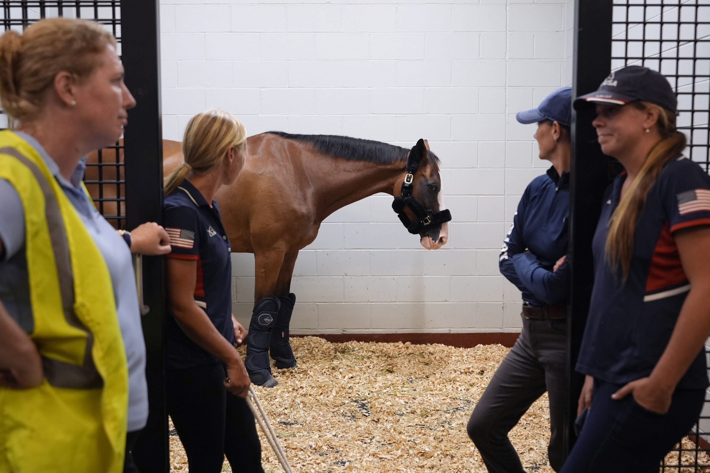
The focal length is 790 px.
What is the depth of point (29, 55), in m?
1.970
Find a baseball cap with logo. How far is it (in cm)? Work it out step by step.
Position in the image: (632, 89)
Endpoints: (574, 101), (670, 87)
Span in pixels = sqrt((670 - 574)^2 + (101 - 87)^2) = 97 px
Real span ≈ 28.1 cm
Distance from the camera = focal length * real span / span in pixels = 790 * 28.1 / 97 = 228.9 cm
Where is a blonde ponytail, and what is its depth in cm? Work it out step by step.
Position in the image: (641, 191)
Endpoints: (611, 267), (671, 111)
Span in pixels = sqrt((671 - 611)^2 + (267 - 111)^2) = 167 px
Real span ≈ 47.7 cm
Distance from the camera = focal length * real span / span in pixels = 790 * 47.7 / 167 = 225.6 cm
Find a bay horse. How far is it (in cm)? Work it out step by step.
Position in the image: (302, 208)
Endpoints: (233, 250), (421, 140)
Span in pixels = sqrt((421 - 233)^2 + (250 - 140)^2) = 218 px
Real span ≈ 136.6 cm
Distance from the camera = focal length * real span / span in pixels = 790 * 136.6 / 218 = 495.0 cm
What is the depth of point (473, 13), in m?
5.318
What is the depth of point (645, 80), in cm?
229.3
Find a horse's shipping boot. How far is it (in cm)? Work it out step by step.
Position in the image: (261, 341)
Endpoints: (257, 385), (265, 297)
Span in pixels = sqrt((265 - 257)^2 + (385 - 297)^2) = 88 px
Real span ≈ 51.9 cm
Distance from the camera = focal length * real span / span in pixels = 790 * 51.9 / 88 = 465.9 cm
